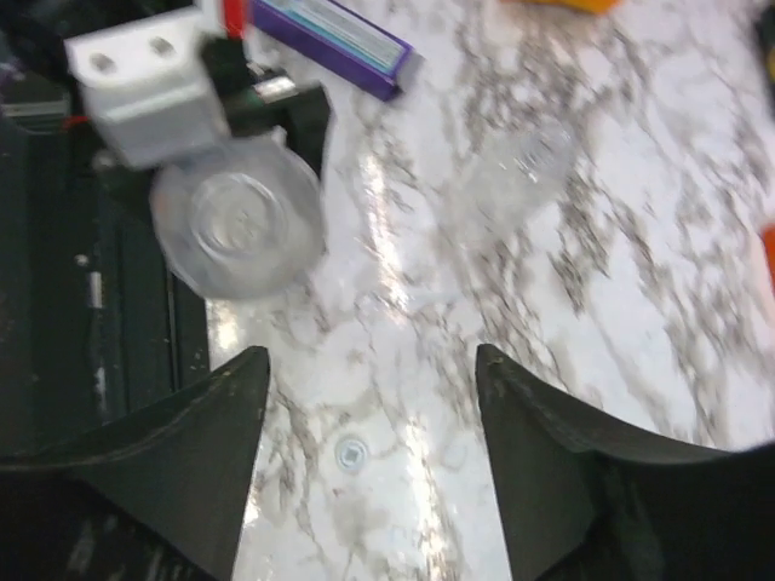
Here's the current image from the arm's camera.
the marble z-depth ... 50.7 cm
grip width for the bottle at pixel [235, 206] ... 6.8 cm
